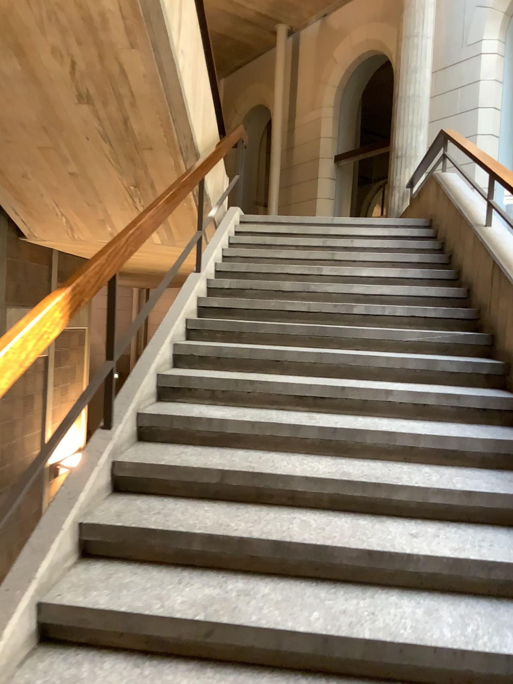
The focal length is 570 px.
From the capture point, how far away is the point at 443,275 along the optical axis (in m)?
4.44

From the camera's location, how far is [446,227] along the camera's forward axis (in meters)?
4.83

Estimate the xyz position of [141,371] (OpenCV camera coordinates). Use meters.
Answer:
(-0.60, 0.19, 2.97)

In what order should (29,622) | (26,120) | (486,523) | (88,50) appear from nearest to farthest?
(29,622) → (486,523) → (88,50) → (26,120)

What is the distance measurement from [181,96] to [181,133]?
0.32m

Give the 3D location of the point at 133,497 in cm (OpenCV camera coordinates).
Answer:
(-52, 69, 241)

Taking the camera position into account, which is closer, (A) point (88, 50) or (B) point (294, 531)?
(B) point (294, 531)

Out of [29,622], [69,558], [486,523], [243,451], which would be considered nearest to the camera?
[29,622]

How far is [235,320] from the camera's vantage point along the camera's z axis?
3.87 metres

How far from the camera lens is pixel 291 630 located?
5.83ft

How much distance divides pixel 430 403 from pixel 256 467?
106cm

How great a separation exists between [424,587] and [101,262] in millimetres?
1782

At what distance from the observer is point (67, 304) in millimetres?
2047

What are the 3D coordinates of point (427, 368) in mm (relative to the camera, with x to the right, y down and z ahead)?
(974, 194, 3213)

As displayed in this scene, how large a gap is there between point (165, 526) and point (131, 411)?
29.2 inches

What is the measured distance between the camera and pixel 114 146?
4770 mm

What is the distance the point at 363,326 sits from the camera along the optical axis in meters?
3.71

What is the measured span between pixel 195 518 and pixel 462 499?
110cm

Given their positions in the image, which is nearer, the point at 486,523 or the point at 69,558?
the point at 69,558

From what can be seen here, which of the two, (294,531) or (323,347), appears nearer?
(294,531)

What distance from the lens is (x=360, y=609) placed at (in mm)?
1883

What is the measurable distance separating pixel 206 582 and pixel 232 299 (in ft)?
8.06

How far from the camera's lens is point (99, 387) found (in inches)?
99.2
